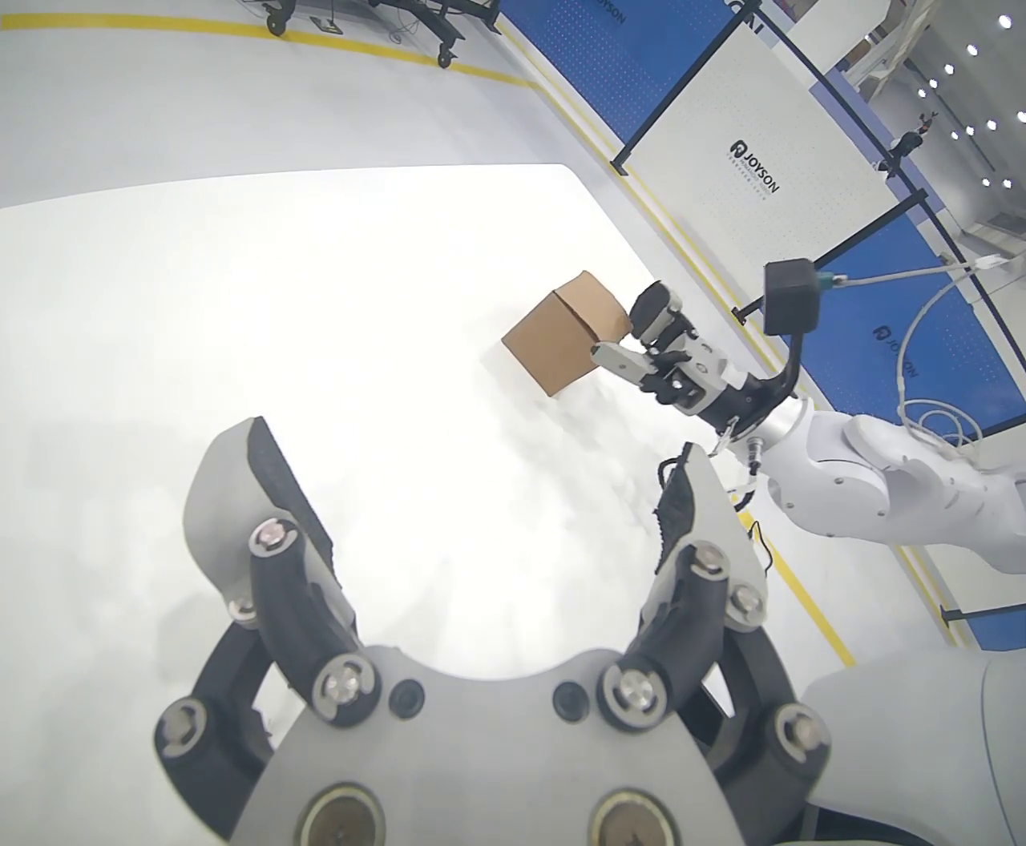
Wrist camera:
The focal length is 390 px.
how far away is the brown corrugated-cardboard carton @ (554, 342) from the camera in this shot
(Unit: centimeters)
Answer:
Approx. 37.1 cm.
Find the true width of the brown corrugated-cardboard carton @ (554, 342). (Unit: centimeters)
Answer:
Approx. 7.0 cm.
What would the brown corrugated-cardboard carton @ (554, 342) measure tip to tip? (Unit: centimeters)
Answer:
Approx. 11.4 cm.
